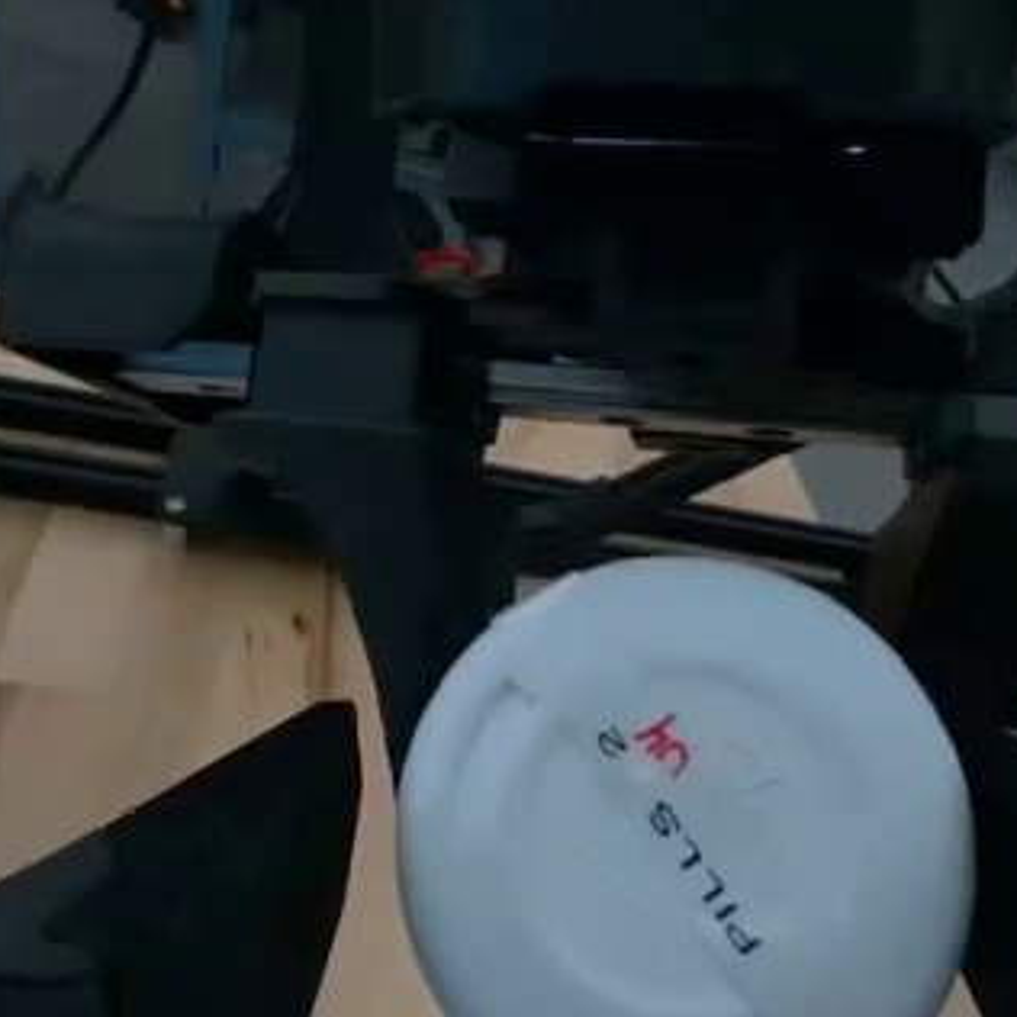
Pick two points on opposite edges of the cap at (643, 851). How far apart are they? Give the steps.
True size ≈ 5.0 cm
Endpoints: (400, 851), (970, 851)
Size in pixels = 970 − 400 = 570 px
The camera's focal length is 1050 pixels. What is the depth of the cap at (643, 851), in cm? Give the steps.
Distance from the camera = focal length × true size / size in pixels = 1050 × 5.0 / 570 = 9.2 cm
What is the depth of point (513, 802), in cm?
9.0
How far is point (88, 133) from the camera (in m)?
2.634
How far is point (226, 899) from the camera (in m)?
0.072
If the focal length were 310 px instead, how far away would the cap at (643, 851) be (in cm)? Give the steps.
Distance from the camera = focal length × true size / size in pixels = 310 × 5.0 / 570 = 2.7 cm
